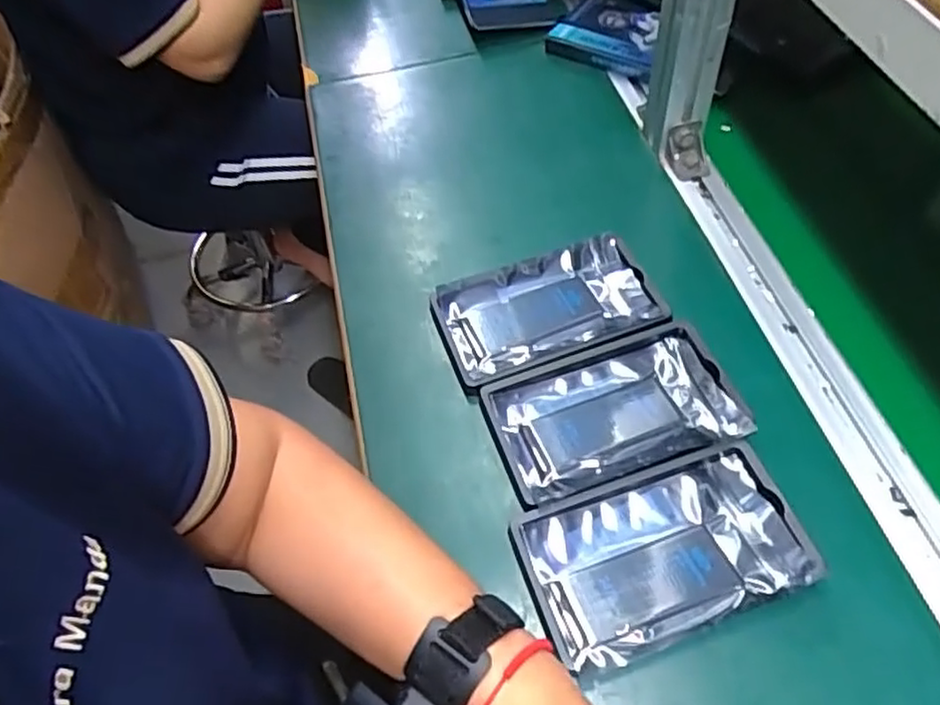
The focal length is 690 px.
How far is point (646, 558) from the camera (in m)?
0.396
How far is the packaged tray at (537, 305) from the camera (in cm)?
52.1
